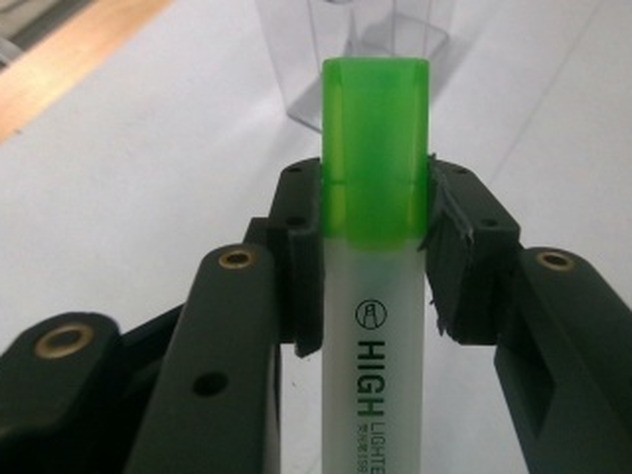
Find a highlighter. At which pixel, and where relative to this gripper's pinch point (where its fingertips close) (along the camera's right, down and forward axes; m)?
[376, 228], offset (0.003, 0.002, -0.006)

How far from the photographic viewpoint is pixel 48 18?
4.944 ft

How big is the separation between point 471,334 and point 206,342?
0.055 m

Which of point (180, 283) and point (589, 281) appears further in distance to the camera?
point (180, 283)

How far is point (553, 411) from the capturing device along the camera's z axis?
0.207 ft

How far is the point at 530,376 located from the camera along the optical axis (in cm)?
7.4

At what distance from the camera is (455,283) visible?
8.7cm

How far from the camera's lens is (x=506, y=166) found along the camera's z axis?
25.2 centimetres

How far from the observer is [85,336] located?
6.6 cm

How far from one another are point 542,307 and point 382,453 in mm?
59

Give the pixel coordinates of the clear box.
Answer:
(360, 50)

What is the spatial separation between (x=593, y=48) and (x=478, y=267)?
0.297 meters

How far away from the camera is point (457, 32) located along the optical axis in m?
0.311

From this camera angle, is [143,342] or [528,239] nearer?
[143,342]

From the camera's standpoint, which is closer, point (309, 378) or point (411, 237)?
point (411, 237)

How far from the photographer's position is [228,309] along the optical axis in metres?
0.069

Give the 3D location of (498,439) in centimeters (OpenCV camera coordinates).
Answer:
(8.2, 9.1, 18.6)

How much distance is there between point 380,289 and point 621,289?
179 millimetres

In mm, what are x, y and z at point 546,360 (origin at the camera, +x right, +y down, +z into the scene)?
(37, 20, 66)
